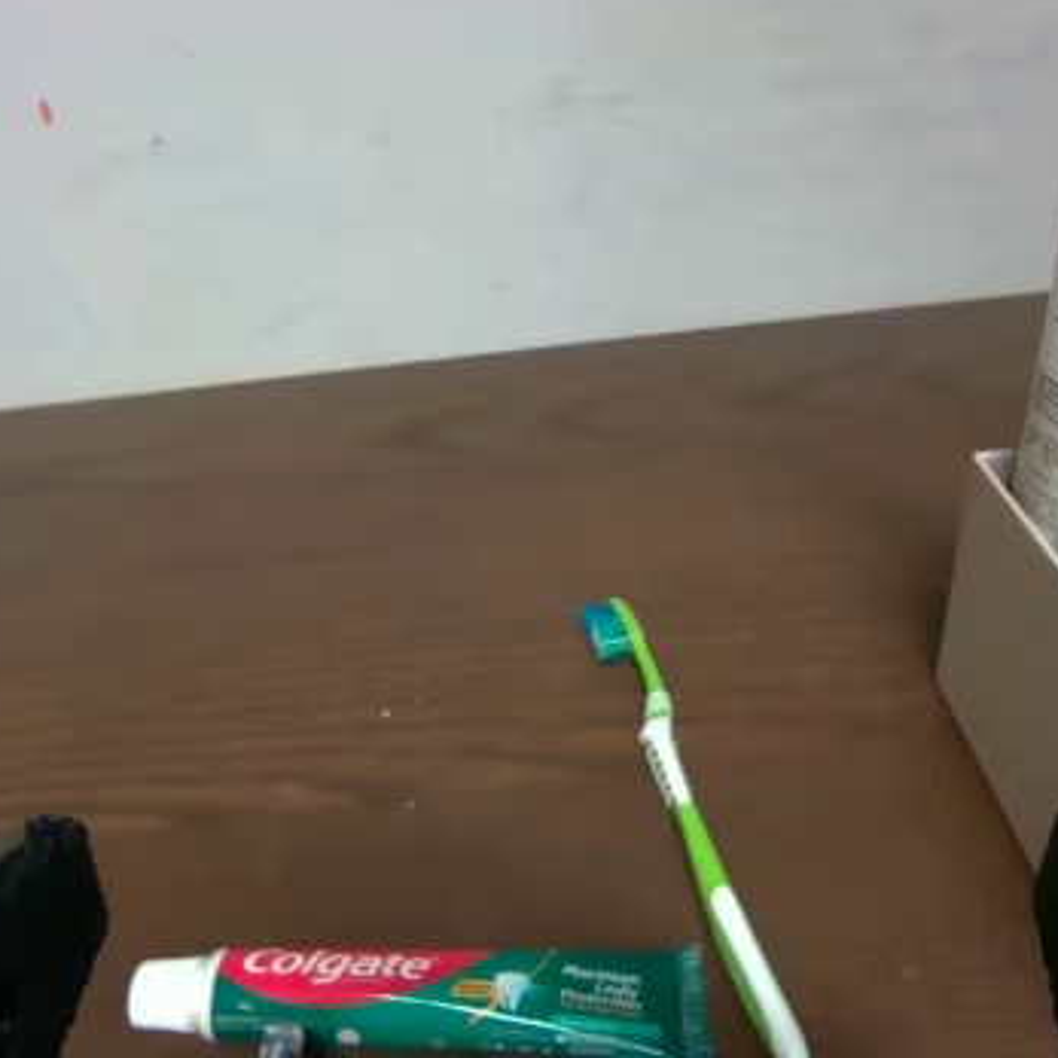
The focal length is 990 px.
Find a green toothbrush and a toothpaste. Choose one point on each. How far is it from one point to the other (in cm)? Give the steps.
Green toothbrush: pixel (614, 629), depth ≈ 37.5 cm
Toothpaste: pixel (547, 998), depth ≈ 24.3 cm
Gap in the image plane ≈ 8.0 cm
Depth gap = 37.5 - 24.3 = 13.2 cm
Distance = sqrt(gap in the image plane^2 + depth gap^2) = sqrt(8.0^2 + 13.2^2) = 15.4 cm
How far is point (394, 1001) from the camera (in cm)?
24.7
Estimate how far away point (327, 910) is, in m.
0.291
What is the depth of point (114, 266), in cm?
57.5
